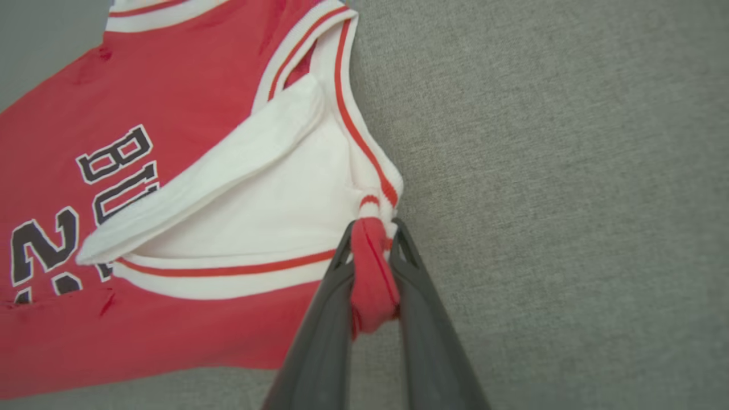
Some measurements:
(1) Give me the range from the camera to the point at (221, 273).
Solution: Somewhere near 13.1 cm.
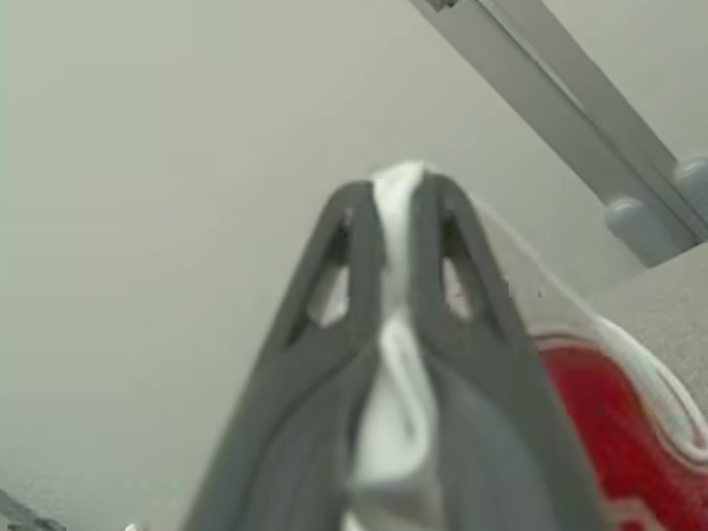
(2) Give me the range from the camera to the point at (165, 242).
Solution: Somewhere near 90.6 cm.
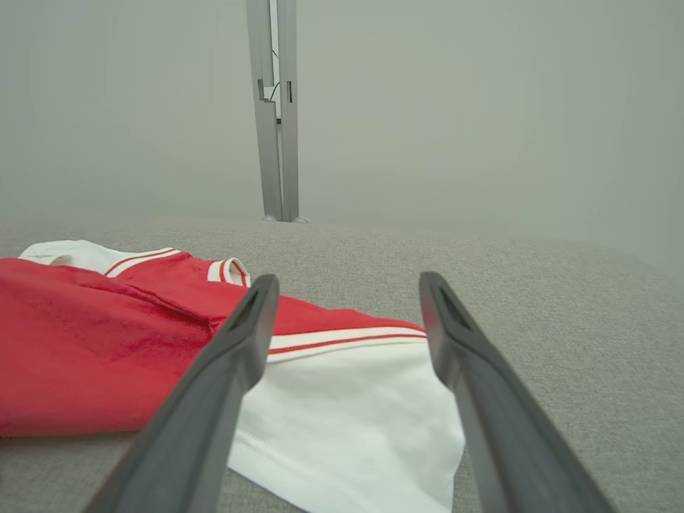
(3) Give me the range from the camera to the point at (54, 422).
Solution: Somewhere near 16.4 cm.
